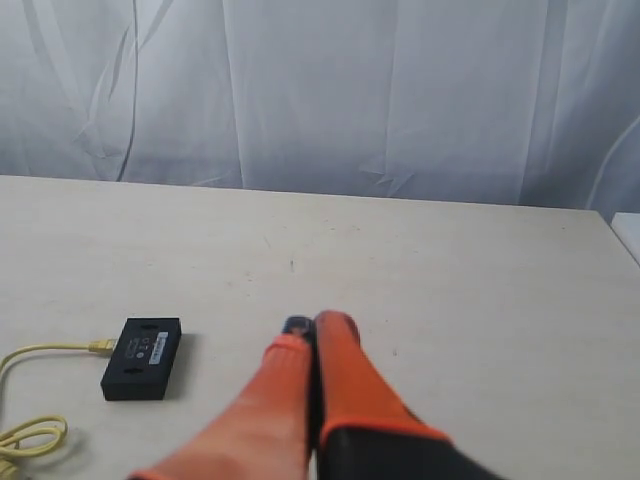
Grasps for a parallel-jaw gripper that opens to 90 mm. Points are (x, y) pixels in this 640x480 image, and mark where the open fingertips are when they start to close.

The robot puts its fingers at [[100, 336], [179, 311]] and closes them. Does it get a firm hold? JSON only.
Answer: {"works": false, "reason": "slips"}

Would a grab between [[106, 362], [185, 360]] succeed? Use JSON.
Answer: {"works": true}

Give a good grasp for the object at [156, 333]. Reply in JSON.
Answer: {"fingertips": [[107, 351], [186, 368]]}

